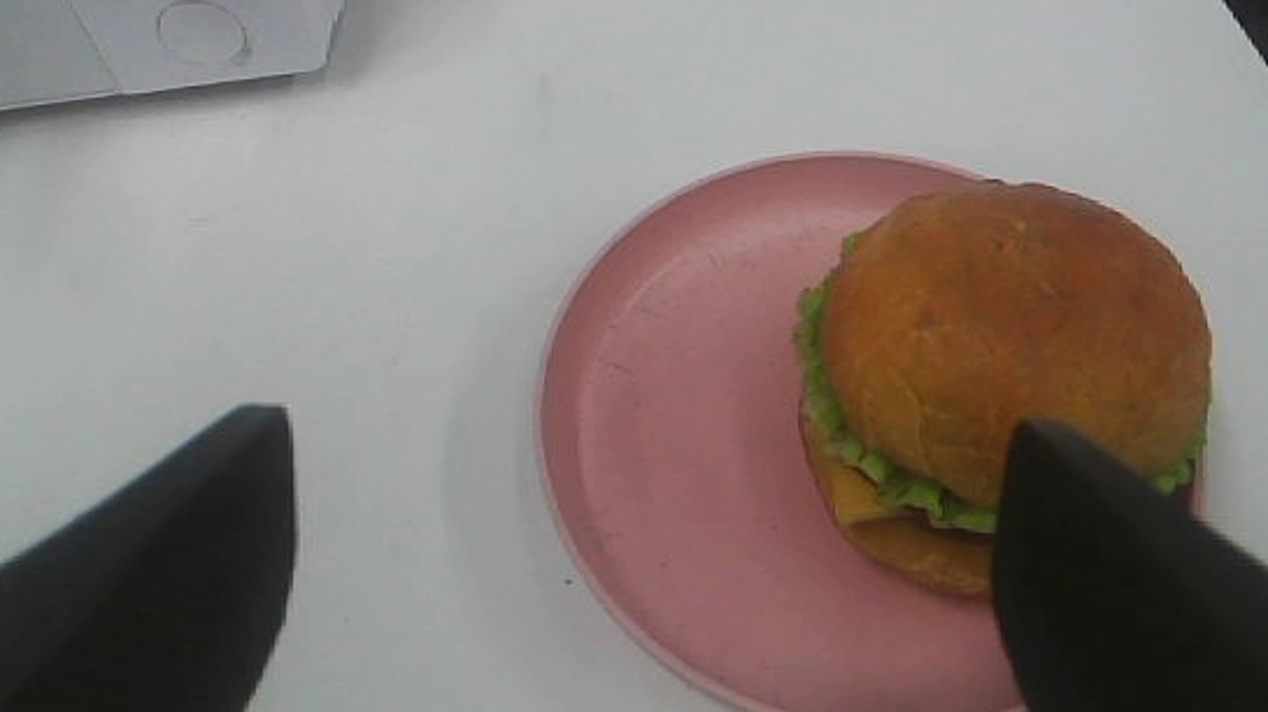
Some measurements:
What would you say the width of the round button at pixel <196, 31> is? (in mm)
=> I'd estimate 36 mm.
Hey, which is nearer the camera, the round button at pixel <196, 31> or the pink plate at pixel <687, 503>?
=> It's the pink plate.
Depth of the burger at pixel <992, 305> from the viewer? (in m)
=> I'd say 0.304 m.
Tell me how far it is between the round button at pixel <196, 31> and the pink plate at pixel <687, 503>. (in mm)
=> Just about 299 mm.
